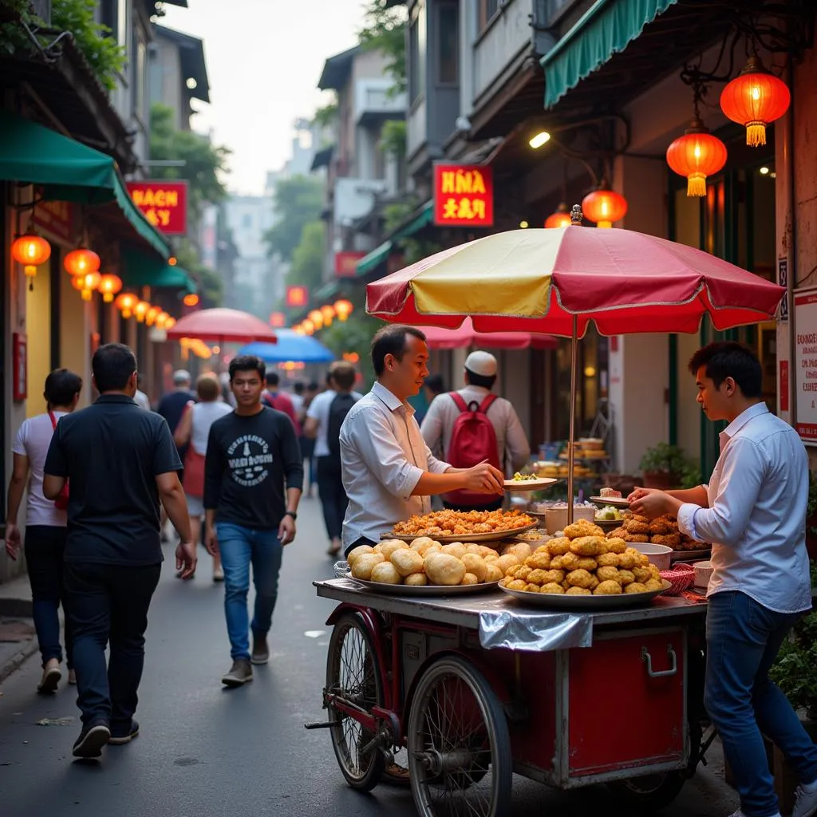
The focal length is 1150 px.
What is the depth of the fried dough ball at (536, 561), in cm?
479.3
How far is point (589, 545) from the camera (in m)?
4.73
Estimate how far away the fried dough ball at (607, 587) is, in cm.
455.5
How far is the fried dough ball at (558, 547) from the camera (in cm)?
482.4
